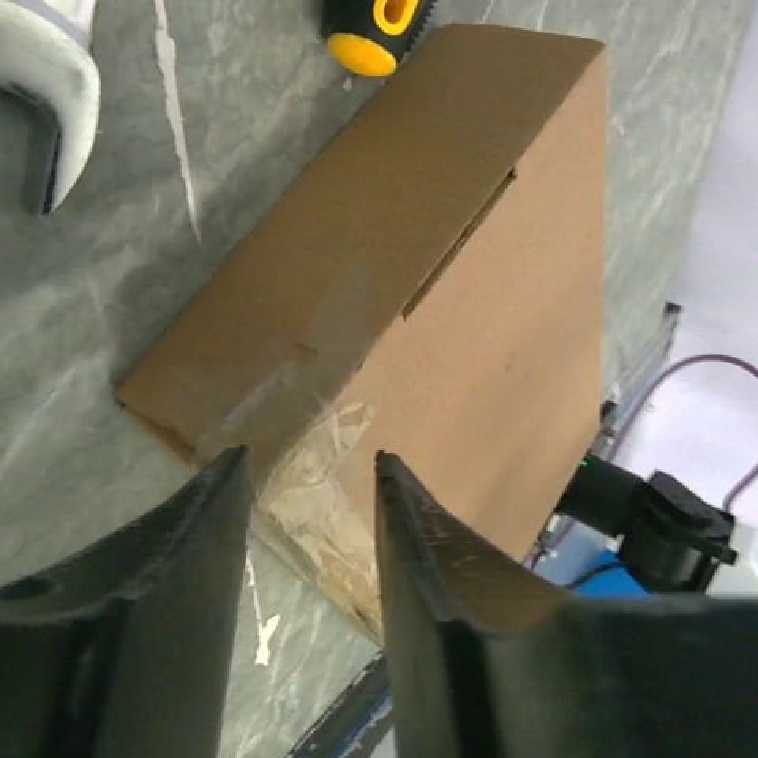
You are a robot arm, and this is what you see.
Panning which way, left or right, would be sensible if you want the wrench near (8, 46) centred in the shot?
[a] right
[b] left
[b]
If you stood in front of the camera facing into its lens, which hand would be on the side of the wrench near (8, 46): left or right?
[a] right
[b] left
[a]
